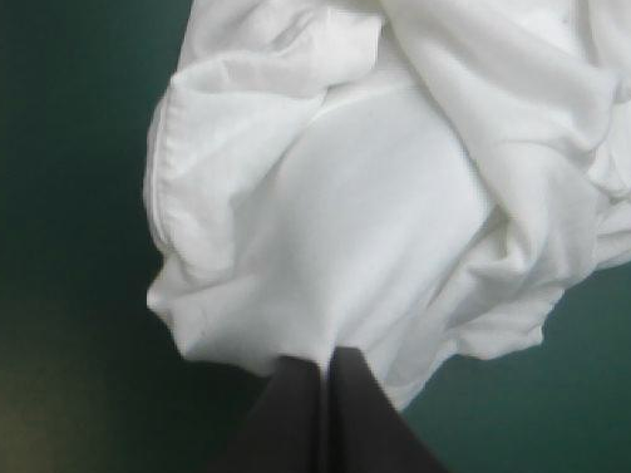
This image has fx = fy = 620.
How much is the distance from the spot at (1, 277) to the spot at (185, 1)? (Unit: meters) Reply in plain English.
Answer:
Measured point to point, the spot at (1, 277) and the spot at (185, 1) are 0.135 meters apart.
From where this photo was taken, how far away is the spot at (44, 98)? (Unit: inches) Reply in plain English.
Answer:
The estimated depth of the spot at (44, 98) from the camera is 10.0 inches.
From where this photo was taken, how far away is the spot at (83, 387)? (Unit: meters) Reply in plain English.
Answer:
The camera is separated from the spot at (83, 387) by 0.250 meters.
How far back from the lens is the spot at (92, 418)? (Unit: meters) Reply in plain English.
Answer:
The spot at (92, 418) is at a depth of 0.249 meters.
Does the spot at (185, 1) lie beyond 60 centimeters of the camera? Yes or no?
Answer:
no
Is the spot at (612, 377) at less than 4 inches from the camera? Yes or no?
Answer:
no
